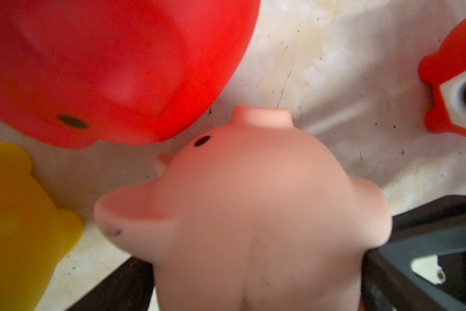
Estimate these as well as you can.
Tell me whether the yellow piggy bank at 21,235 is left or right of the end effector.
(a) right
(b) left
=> b
